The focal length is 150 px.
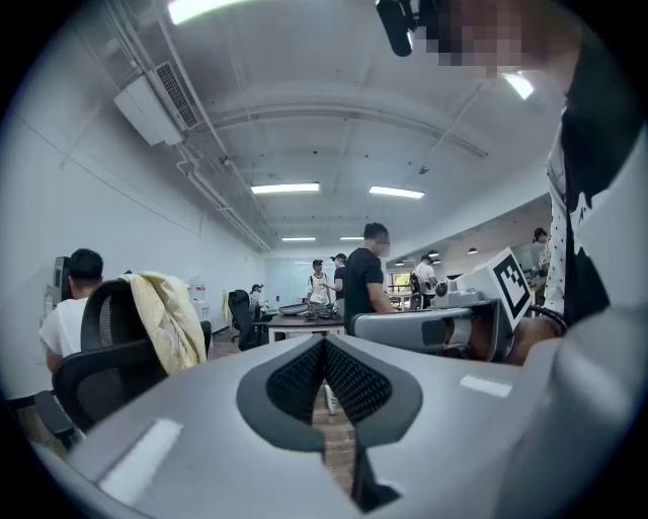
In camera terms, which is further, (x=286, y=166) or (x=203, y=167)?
(x=286, y=166)

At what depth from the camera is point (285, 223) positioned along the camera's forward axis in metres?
5.927

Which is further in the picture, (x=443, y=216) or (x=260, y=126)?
(x=443, y=216)

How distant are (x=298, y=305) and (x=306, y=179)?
3073mm

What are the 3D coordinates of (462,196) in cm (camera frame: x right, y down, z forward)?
(422.7, -195.8, 354.7)

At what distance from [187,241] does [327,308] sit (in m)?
2.843

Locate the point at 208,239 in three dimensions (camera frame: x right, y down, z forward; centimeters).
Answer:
(-263.5, -45.8, 297.0)

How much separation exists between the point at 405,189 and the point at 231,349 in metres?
4.476

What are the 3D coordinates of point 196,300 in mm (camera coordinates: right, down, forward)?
(-2398, 767, 2343)

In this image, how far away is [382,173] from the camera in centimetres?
335.2

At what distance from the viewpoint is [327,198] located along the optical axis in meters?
4.442

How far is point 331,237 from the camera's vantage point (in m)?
6.073

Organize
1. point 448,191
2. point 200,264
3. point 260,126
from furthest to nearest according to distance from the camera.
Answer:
point 448,191, point 200,264, point 260,126

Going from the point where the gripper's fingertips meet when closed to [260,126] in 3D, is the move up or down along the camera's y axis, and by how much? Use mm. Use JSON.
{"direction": "up", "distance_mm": 2332}

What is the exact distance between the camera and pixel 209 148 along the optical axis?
6.305 feet

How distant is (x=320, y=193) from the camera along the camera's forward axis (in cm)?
418.9

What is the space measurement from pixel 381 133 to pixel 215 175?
346.2cm

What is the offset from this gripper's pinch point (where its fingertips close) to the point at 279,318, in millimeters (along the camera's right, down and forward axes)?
(-551, 668, 1654)

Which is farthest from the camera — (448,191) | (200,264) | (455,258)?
(455,258)

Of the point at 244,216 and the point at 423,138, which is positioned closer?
the point at 423,138

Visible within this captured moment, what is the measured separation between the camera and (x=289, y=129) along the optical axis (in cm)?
215.2

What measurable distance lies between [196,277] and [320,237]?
175.38 inches

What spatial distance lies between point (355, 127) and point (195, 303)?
4.282 m

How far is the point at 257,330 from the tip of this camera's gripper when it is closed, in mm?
1868

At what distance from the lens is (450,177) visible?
10.106 ft

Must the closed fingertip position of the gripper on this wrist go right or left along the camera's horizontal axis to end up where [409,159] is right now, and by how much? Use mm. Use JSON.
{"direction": "right", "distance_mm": 1880}

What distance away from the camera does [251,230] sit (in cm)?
414.2
